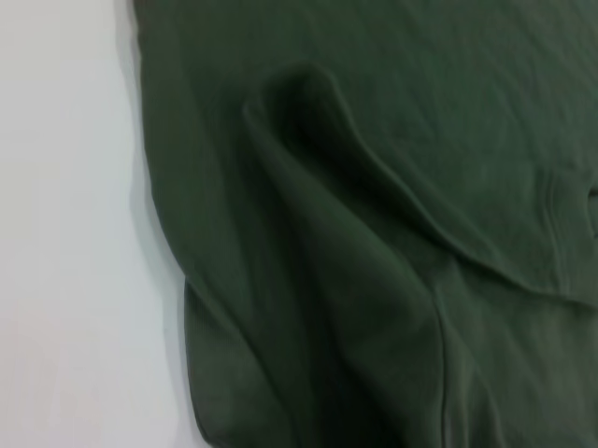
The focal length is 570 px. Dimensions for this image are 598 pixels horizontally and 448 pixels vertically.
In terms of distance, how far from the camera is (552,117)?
13.98 inches

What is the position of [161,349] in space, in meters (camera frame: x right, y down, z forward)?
(-0.046, 0.043, 0.200)

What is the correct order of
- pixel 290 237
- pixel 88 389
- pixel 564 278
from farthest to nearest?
pixel 564 278 > pixel 290 237 > pixel 88 389

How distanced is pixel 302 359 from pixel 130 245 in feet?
0.255

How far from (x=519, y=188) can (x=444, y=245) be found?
75 mm

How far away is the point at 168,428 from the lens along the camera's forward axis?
0.191 meters

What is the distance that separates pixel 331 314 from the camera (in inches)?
8.92

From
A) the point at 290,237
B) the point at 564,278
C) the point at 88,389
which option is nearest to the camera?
the point at 88,389

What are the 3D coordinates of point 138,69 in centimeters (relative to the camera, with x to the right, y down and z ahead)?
(-6.4, -6.6, 23.8)

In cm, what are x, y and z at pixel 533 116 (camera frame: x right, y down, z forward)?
(14.6, -6.7, 34.7)

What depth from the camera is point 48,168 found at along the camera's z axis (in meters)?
0.206

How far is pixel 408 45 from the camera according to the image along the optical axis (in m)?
0.321

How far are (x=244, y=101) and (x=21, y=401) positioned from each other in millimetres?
146

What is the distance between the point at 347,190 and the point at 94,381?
0.435 feet

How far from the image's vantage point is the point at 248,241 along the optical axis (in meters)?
0.227

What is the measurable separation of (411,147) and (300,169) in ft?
0.243

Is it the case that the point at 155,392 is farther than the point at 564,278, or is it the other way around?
the point at 564,278

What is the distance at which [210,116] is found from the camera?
24.1 centimetres

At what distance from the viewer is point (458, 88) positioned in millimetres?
326

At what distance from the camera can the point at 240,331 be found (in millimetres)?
215

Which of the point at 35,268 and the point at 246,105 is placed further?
the point at 246,105

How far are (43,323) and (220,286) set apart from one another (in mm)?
61
